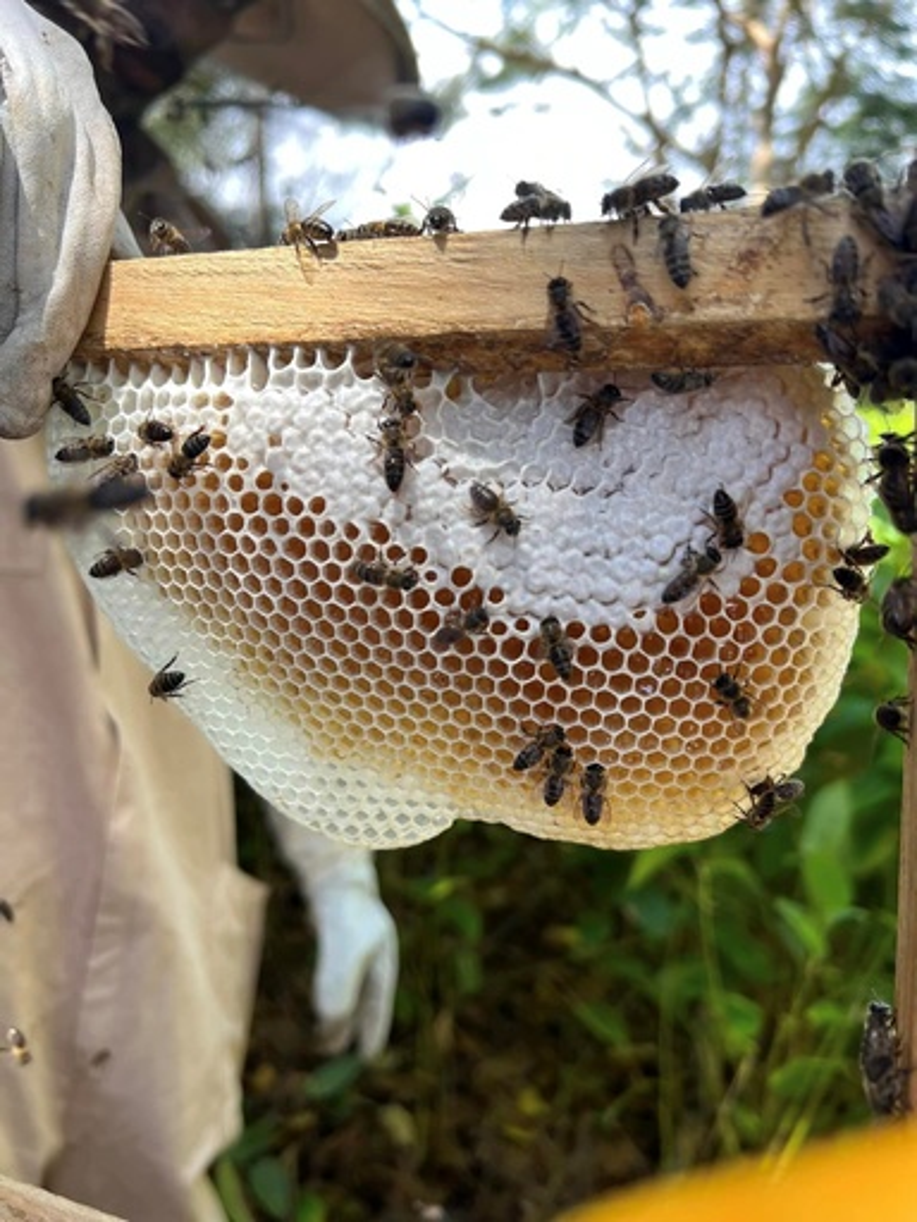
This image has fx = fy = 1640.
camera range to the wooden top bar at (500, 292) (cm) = 42
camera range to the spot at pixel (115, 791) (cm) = 59
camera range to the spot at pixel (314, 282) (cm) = 44
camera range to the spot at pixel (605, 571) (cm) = 45
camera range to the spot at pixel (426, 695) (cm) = 47
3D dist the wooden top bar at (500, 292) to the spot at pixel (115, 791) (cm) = 27
